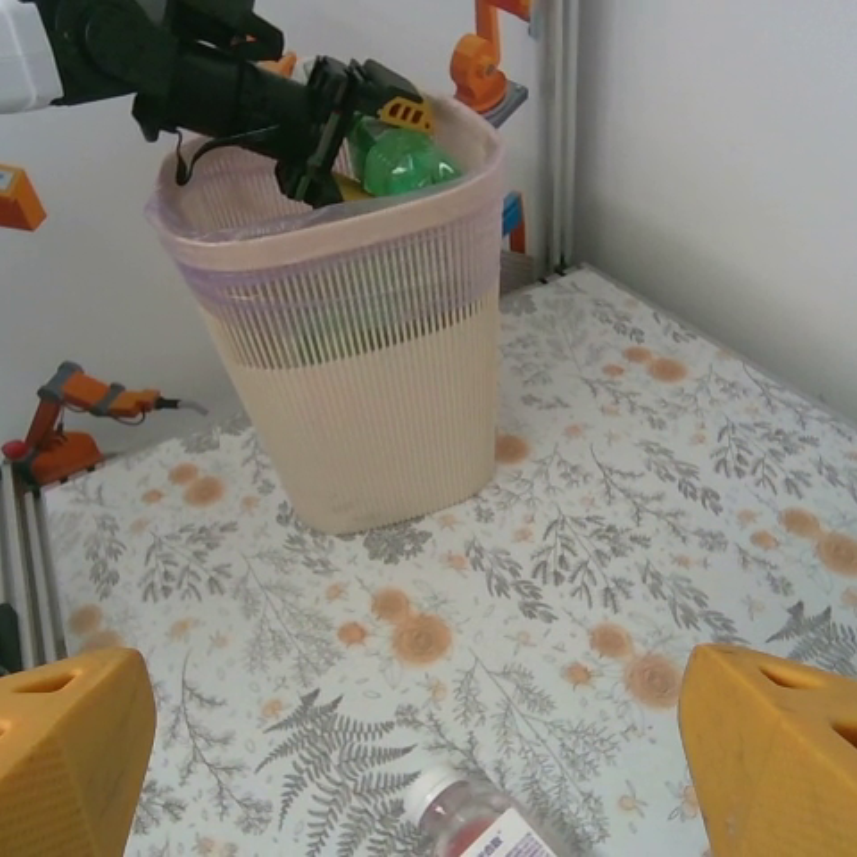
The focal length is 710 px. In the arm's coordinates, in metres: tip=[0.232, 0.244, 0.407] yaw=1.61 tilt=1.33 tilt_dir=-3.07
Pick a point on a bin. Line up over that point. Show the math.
Bin: pixel (375, 384)
Where the gripper would land: below the picture
Error right in the picture: about -0.053 m
Error up in the picture: about 0.368 m
Picture right, in the arm's axes = (cos(yaw), sin(yaw)) = (cos(1.61), sin(1.61)) = (-0.039, 0.999)
Picture up, in the arm's axes = (-sin(yaw), cos(yaw)) = (-0.999, -0.039)
Move = error right * picture right + error up * picture up = -0.053 * (-0.039, 0.999) + 0.368 * (-0.999, -0.039) = (-0.366, -0.067) m
Goal = tip + move = (0.232, 0.244) + (-0.366, -0.067) = (-0.134, 0.177) m
Length of the move = sqrt((-0.366)^2 + (-0.067)^2) = 0.372 m
Already lined up (within 0.02 m)? 0.372 >= 0.02, so no
